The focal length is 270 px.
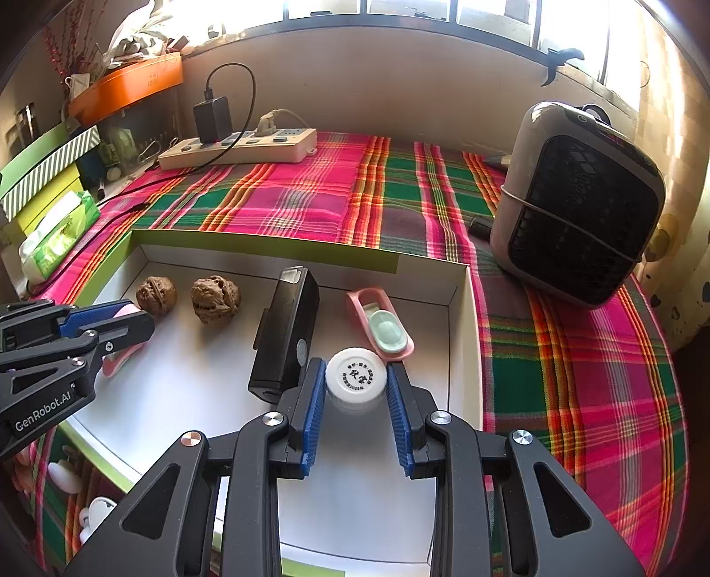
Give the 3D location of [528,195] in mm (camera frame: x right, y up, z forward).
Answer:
(107, 63, 133)

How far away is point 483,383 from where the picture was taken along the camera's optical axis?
131 mm

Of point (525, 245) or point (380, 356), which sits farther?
point (525, 245)

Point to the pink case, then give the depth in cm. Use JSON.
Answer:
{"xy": [382, 324], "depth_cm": 12.6}

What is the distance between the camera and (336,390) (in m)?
0.110

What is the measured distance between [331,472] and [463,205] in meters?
0.255

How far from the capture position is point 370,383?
111 mm

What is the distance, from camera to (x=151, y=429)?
4.12 inches

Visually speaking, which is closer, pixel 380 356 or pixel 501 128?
pixel 380 356

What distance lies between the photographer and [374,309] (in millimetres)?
133

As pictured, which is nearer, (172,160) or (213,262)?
(213,262)

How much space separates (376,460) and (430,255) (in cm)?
14.5

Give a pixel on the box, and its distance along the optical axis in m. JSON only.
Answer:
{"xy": [462, 311], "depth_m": 0.132}

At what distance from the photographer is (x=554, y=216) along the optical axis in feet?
0.418

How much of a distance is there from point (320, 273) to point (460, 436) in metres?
0.117

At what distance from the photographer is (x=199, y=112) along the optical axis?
27.5 cm

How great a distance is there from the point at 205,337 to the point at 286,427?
9.5cm

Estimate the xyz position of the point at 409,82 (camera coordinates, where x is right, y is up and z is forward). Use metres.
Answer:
(0.090, 0.338, 0.325)

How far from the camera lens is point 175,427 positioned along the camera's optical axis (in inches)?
4.25
